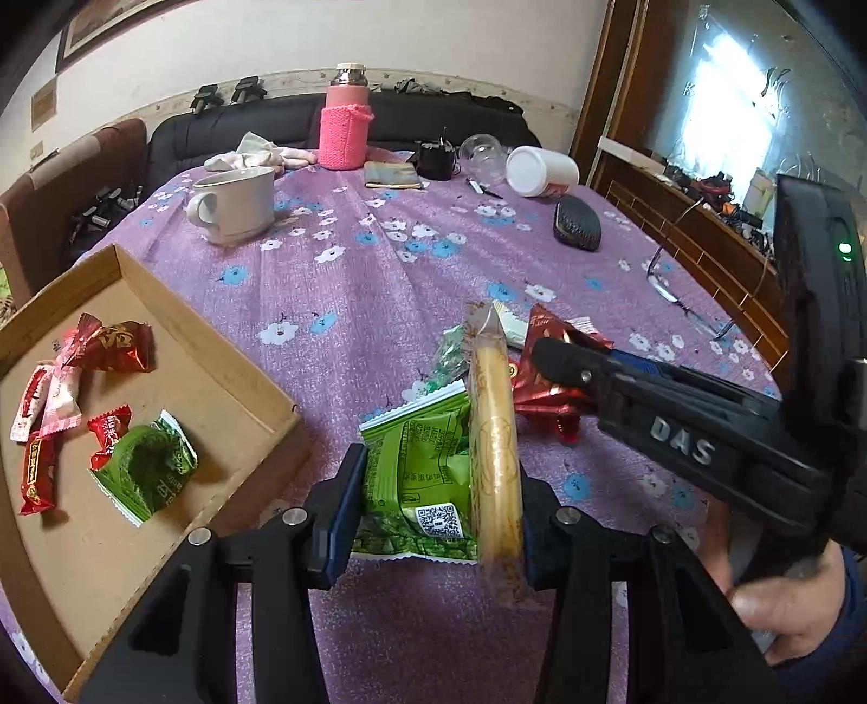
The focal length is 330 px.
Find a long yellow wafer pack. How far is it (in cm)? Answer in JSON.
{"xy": [495, 461], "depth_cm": 8.5}
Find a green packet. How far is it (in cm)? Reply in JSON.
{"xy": [418, 477], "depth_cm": 9.9}
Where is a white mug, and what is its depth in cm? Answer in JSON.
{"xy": [236, 203], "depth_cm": 23.6}
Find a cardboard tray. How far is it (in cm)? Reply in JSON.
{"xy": [239, 379], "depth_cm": 15.1}
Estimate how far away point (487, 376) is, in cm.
9.9
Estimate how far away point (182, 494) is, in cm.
12.0
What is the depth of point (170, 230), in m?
0.276
